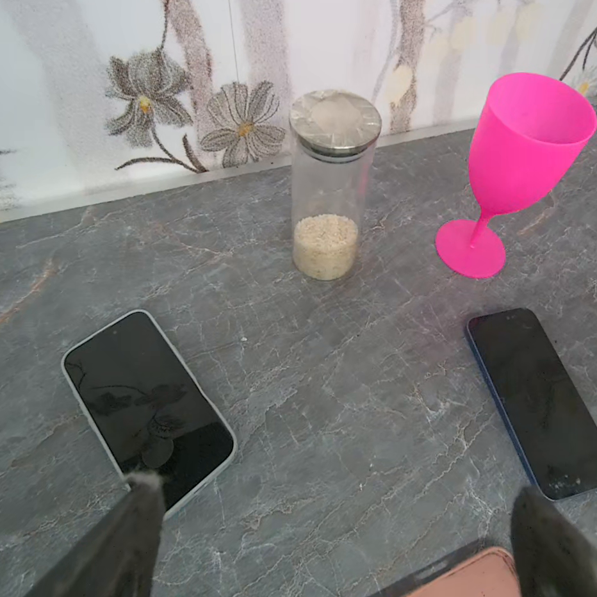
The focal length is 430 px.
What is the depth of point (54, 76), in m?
0.40
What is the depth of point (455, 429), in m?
0.34
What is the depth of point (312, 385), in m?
0.36
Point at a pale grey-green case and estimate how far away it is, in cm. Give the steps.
Location: (148, 405)
Edge pixels: (93, 334), (201, 486)
Apparent size = sqrt((201 - 93)^2 + (486 - 334)^2) = 186 px
Physical size: about 14.9 cm
Depth = focal length * physical size / apparent size = 430 * 14.9 / 186 = 34.4 cm
